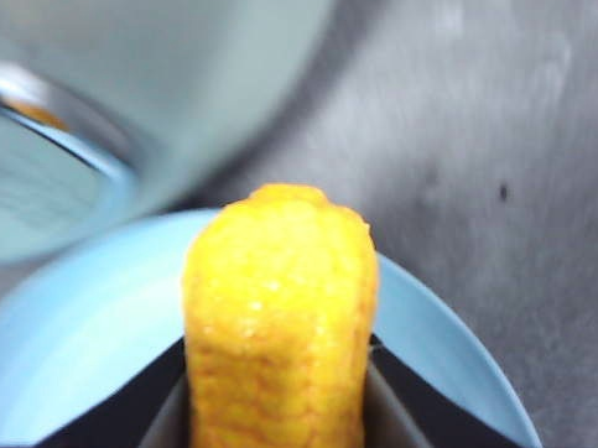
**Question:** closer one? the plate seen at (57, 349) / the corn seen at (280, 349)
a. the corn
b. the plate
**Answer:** a

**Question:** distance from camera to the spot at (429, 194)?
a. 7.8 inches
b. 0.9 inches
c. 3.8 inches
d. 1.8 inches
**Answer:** a

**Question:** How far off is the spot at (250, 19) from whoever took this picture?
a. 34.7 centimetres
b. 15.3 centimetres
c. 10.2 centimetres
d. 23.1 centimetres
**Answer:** b

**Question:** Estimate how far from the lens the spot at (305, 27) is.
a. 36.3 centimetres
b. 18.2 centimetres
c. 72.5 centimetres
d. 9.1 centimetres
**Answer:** b

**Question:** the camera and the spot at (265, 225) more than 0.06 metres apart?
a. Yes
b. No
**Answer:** a

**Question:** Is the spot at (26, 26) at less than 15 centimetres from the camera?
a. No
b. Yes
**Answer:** b

